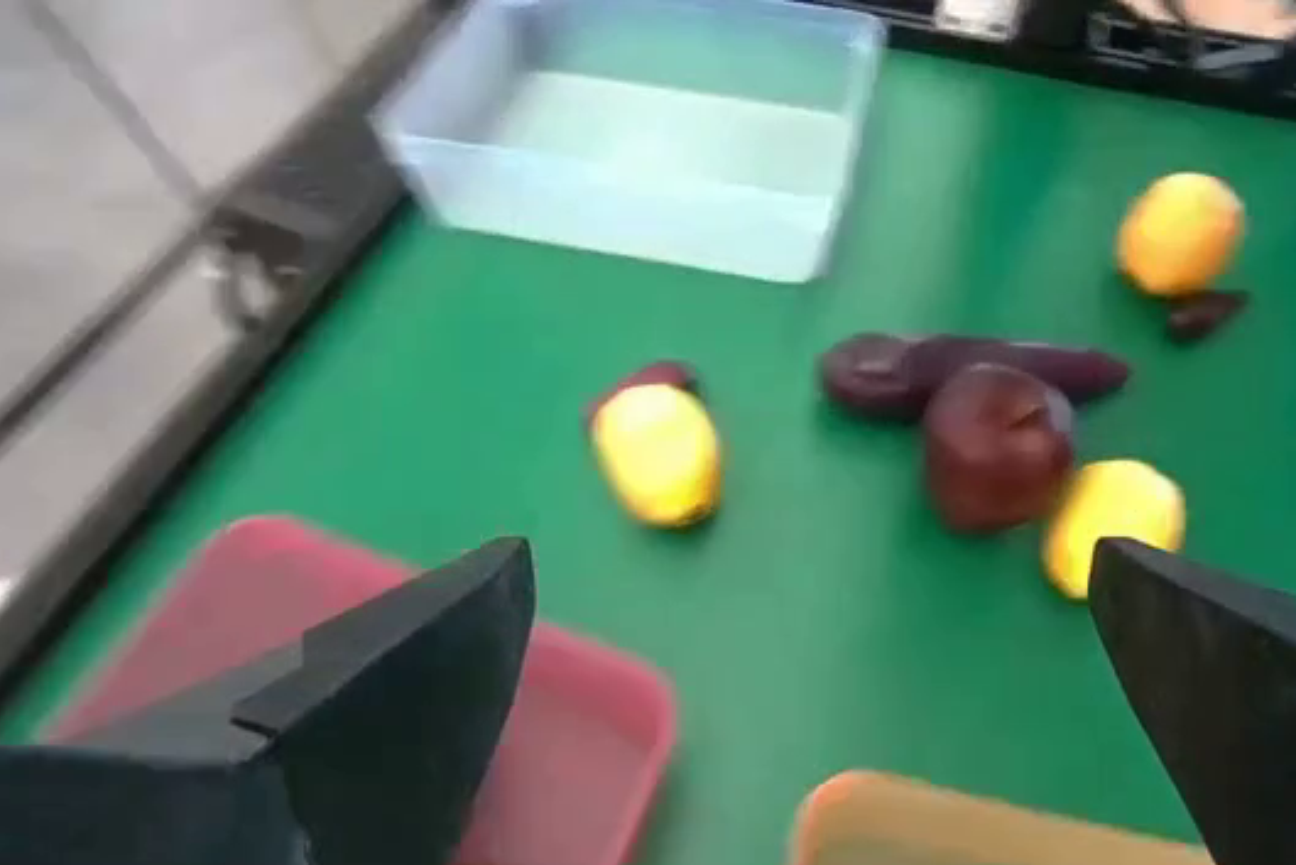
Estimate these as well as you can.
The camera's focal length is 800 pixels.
More than 4 inches wide: is that true of the red apple @ 998,417?
Answer:
No
What's the distance to the red apple @ 998,417 from the camera position? Use inches. No need to be exact. Leave out the unit.
Answer:
13
